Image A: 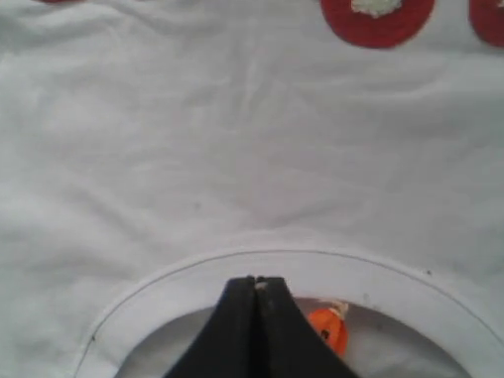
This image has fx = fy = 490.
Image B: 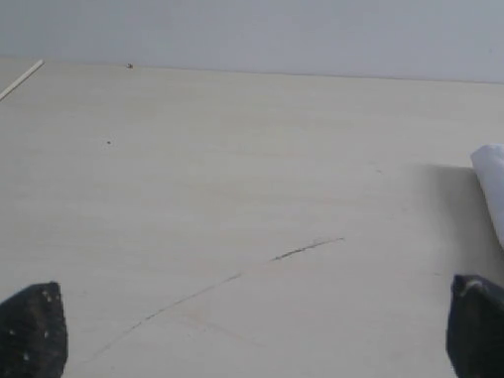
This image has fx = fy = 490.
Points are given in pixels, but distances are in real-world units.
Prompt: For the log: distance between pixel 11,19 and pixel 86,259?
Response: approximately 44.6 cm

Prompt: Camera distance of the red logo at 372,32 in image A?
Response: approximately 17.4 cm

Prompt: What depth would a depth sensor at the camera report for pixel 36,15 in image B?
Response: approximately 65.2 cm

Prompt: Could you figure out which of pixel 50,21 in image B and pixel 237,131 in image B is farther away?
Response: pixel 50,21 in image B

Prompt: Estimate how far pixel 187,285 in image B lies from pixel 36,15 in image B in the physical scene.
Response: approximately 48.6 cm

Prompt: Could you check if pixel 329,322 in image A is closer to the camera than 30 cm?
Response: yes

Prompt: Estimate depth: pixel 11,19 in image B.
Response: approximately 65.8 cm

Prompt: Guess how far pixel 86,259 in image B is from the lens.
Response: approximately 37.4 cm

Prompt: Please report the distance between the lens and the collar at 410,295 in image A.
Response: approximately 18.3 cm

